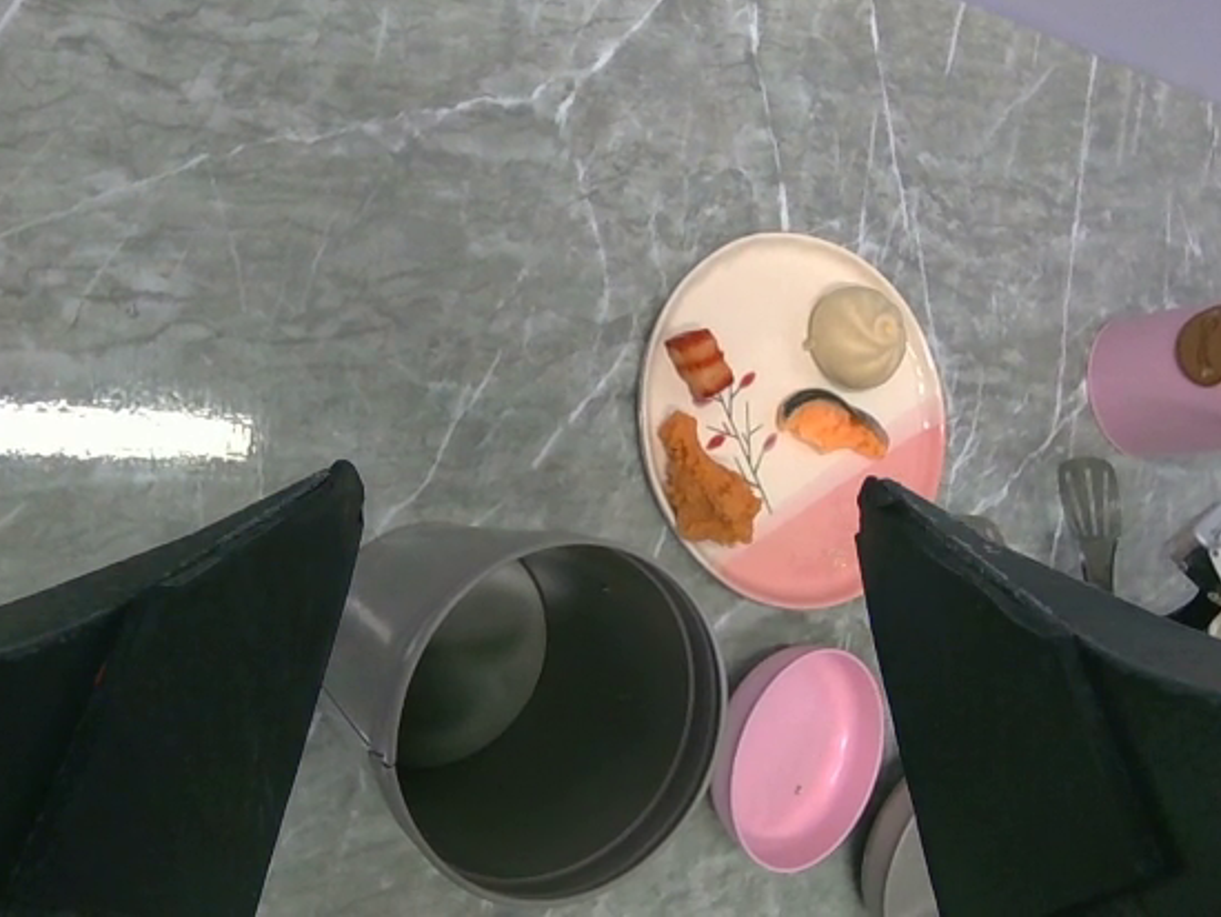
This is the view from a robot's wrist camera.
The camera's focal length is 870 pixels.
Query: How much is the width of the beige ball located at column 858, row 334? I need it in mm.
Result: 55
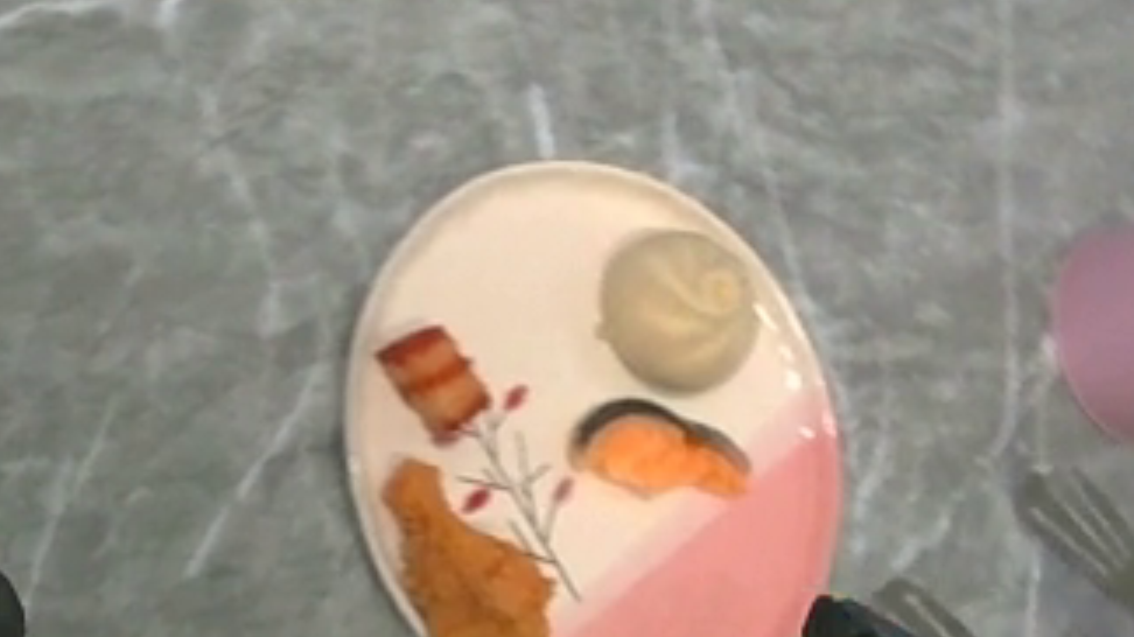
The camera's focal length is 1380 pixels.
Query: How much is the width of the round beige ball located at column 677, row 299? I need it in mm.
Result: 57
